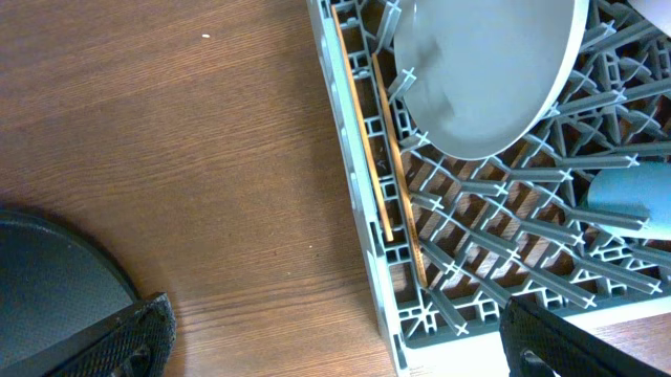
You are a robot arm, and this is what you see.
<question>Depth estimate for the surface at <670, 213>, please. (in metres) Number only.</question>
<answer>0.264</answer>
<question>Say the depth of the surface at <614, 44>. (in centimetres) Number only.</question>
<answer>32.1</answer>
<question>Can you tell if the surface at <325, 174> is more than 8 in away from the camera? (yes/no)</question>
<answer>yes</answer>
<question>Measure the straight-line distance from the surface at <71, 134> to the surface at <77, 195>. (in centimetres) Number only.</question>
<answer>6.9</answer>
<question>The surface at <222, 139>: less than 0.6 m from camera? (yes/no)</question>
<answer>yes</answer>
